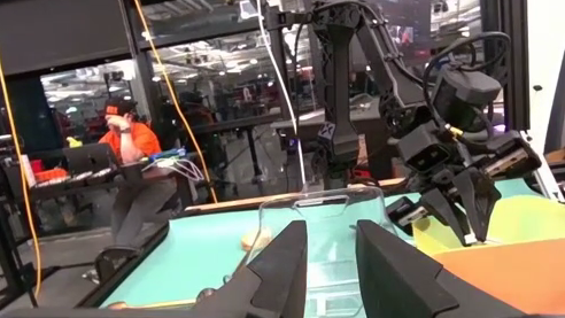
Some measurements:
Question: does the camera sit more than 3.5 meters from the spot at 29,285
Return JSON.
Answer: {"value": false}

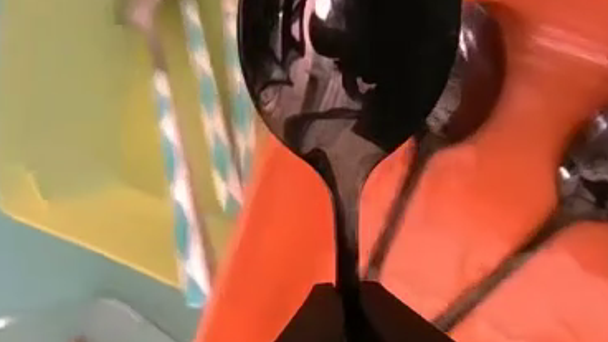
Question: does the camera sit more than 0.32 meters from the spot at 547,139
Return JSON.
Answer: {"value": false}

